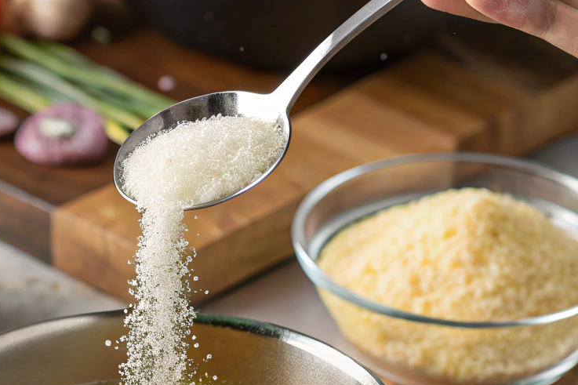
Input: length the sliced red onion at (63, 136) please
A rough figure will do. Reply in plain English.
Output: It's about 0.05 m long.
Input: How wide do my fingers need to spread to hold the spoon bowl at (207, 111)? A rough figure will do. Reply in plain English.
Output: 0.05 m
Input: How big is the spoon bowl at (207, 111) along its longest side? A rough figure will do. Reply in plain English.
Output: My estimate is 0.07 m.
